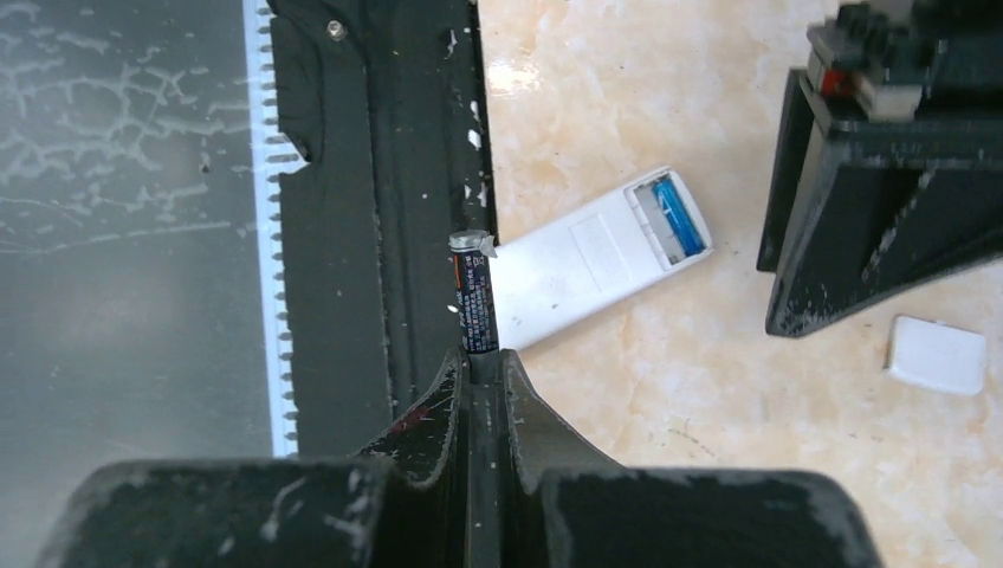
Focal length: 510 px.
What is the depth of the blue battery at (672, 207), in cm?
27.1
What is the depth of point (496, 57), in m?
0.290
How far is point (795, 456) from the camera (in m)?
0.277
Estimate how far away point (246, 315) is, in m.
0.279
